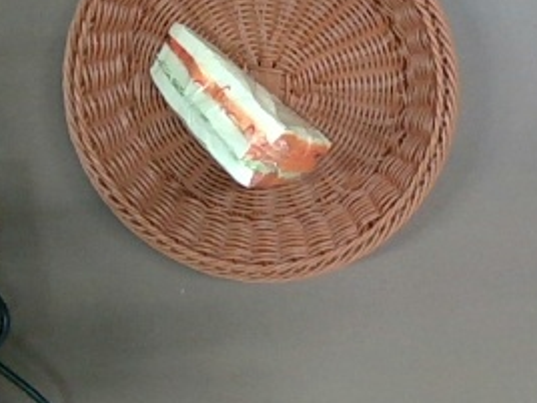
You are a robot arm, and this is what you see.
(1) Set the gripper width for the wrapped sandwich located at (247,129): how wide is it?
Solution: It measures about 0.059 metres.
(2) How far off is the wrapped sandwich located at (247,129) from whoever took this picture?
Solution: Maybe 0.525 metres.
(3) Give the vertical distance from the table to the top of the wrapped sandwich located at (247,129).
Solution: It reaches 0.125 metres.
